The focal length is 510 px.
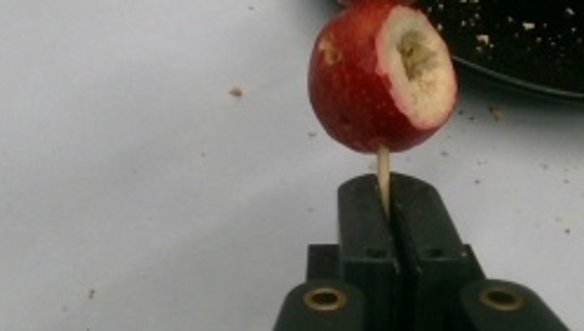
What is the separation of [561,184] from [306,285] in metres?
0.136

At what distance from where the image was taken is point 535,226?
161 millimetres

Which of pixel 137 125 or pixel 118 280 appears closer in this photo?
pixel 118 280

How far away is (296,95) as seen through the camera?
0.619 ft

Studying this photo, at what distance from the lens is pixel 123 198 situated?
15.9 cm

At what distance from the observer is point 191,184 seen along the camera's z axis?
16.3cm

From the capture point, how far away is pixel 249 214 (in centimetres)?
15.8

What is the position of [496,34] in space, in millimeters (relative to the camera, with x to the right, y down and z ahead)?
(81, -52, 199)

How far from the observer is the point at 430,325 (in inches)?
2.93

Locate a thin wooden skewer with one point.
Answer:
(385, 167)

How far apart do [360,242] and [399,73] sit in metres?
0.028

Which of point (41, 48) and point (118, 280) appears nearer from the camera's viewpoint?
point (118, 280)

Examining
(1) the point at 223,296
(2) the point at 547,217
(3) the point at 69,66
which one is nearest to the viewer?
(1) the point at 223,296

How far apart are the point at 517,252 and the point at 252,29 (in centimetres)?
13.0

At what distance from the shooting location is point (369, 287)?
0.251 feet

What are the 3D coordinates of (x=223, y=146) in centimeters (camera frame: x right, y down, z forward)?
(-2.2, -0.6, 17.3)

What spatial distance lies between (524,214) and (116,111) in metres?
0.142

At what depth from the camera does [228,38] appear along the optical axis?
0.203m
